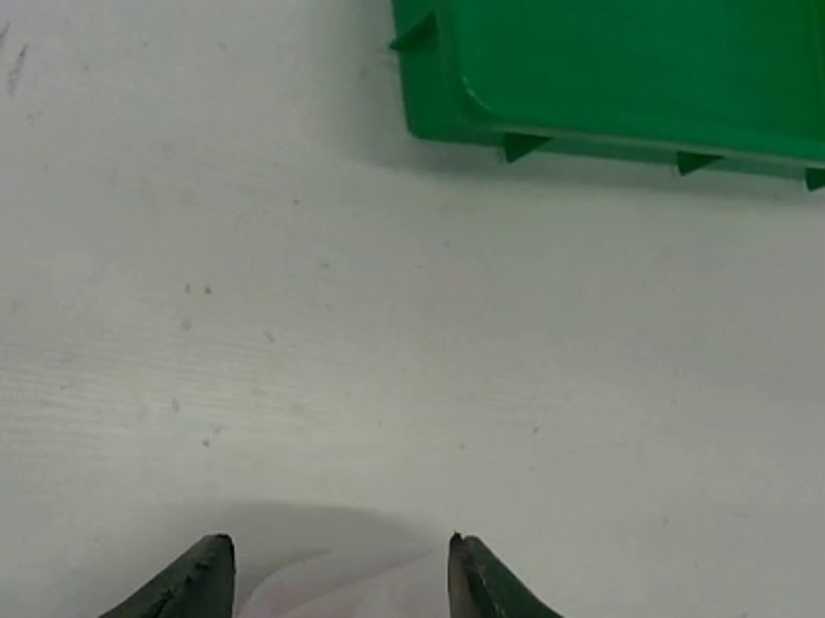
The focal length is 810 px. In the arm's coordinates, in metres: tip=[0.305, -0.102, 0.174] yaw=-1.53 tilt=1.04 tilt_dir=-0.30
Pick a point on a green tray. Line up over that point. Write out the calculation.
Green tray: at (695, 40)
Going straight down, the gripper lands at: (141, 520)
Offset right in the image ≈ 0.307 m
Offset up in the image ≈ 0.276 m
Image right, in the arm's axes = (cos(yaw), sin(yaw)) = (cos(-1.53), sin(-1.53)) = (0.041, -0.999)
Image up, in the arm's axes = (-sin(yaw), cos(yaw)) = (0.999, 0.041)
Move = offset right · image right + offset up · image up = 0.307 · (0.041, -0.999) + 0.276 · (0.999, 0.041) = (0.288, -0.295) m
New position = tip + move = (0.305, -0.102) + (0.288, -0.295) = (0.593, -0.397) m
Length of the move = √(0.288² + (-0.295)²) = 0.412 m
Already lined up (within 0.02 m)? 0.412 ≥ 0.02, so no
